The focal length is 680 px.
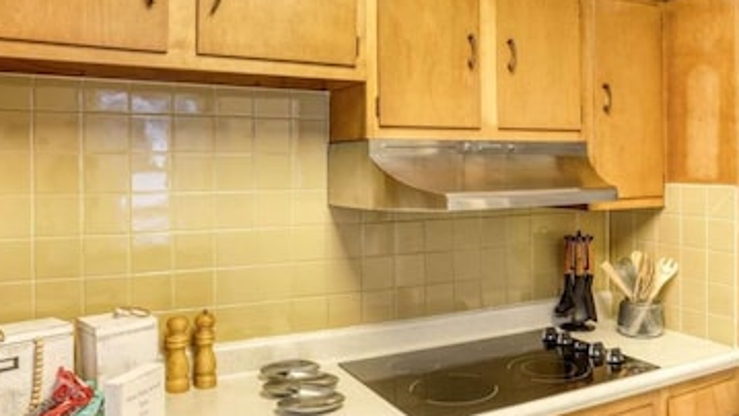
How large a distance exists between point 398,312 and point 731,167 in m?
1.22

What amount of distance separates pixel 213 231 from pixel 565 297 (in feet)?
4.24

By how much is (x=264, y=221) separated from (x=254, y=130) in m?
0.27

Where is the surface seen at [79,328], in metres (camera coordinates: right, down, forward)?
(-0.73, 0.31, 1.86)

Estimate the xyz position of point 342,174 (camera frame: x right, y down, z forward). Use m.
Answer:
(-0.07, -0.10, 2.07)

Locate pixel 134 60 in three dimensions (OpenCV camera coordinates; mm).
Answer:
(-537, -345, 1668)

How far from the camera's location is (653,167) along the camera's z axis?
2.34 metres

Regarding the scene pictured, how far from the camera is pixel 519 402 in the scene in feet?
5.81

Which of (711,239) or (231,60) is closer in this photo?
(231,60)

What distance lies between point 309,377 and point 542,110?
3.53ft

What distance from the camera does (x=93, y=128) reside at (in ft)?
6.38

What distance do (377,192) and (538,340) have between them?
0.89 metres

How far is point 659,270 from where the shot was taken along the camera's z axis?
2.35m

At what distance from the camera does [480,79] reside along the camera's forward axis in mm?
2037

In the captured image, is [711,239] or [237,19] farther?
[711,239]

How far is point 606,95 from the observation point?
2.23 meters

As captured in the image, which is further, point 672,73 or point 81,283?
point 672,73

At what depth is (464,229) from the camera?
239cm

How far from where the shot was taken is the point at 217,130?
2.07 meters

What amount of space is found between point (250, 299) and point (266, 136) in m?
0.49

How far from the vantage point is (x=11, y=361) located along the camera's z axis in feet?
5.48
